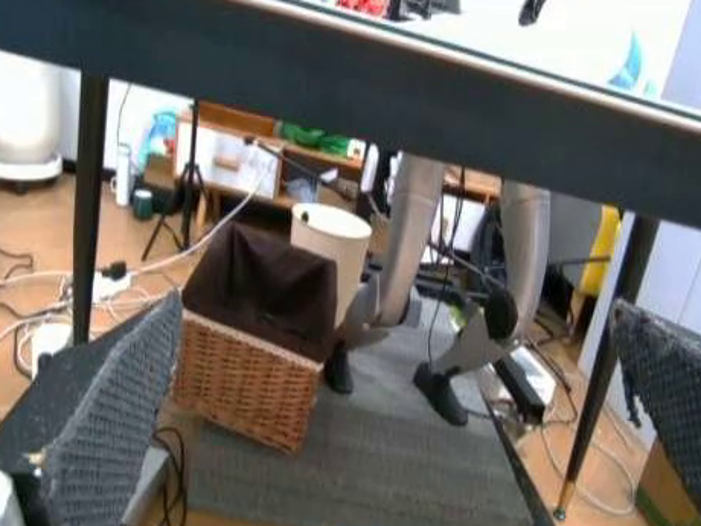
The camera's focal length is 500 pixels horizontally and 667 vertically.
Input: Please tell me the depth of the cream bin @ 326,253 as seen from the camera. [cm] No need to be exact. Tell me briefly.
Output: Estimated at 139 cm.
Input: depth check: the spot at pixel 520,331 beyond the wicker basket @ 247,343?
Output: yes
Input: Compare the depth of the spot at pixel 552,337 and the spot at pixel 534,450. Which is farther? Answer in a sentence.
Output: The spot at pixel 552,337 sits farther back.
